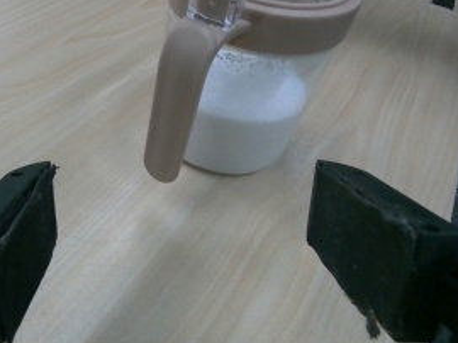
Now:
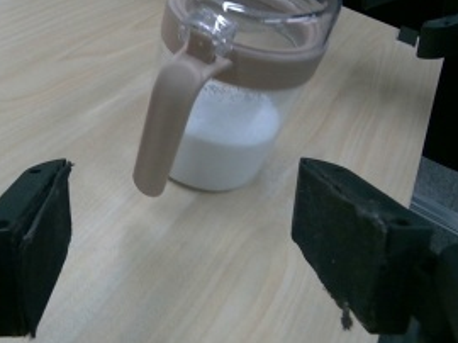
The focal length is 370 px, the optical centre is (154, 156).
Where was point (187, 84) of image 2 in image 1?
[198, 50]
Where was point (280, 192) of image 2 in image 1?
[309, 173]
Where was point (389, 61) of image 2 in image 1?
[424, 27]
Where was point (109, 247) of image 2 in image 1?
[121, 239]
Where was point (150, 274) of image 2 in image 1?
[166, 268]
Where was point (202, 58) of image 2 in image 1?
[215, 20]
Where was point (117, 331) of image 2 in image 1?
[132, 333]
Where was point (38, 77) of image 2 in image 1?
[42, 61]
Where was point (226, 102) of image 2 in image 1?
[245, 72]
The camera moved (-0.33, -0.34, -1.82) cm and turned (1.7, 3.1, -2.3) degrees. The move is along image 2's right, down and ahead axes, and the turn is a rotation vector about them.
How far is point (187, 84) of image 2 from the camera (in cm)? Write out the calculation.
In image 1: (198, 50)
Lens distortion: small
Corrected for the turn = (198, 50) rotated by (-1.7, -3.1, 2.3) degrees = (181, 64)
Disparity in y = 64 − 84 = -20 px
Pixels from centre = 64 − 156 = -92 px
Depth = (focal length × move down − pixels from centre × move ahead) ÷ disparity = (370 × (-0.34) − (-92) × (-1.82)) ÷ (-20) = (-125.8 − 167.44) ÷ (-20) = -293.24 ÷ (-20) = 14.7 cm
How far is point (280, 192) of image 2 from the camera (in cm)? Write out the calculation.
In image 1: (309, 173)
Lens distortion: small
Corrected for the turn = (309, 173) rotated by (-1.7, -3.1, 2.3) degrees = (285, 189)
Disparity in x = 285 − 280 = 5 px, too small to triangulate
Depth ≈ 23.0 cm
